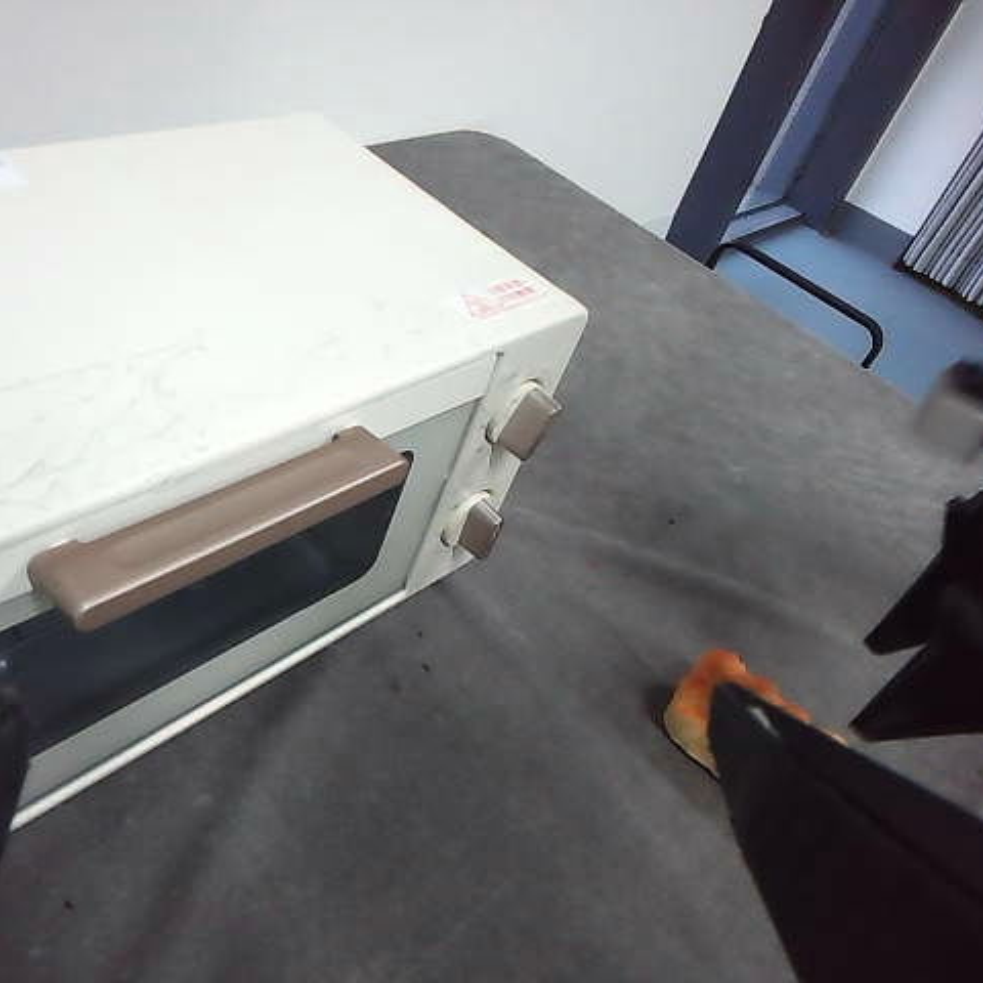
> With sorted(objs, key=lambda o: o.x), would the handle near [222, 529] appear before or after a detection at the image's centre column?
before
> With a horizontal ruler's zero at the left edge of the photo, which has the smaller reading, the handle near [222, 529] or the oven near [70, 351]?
the oven
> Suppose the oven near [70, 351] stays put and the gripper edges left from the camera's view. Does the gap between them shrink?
yes
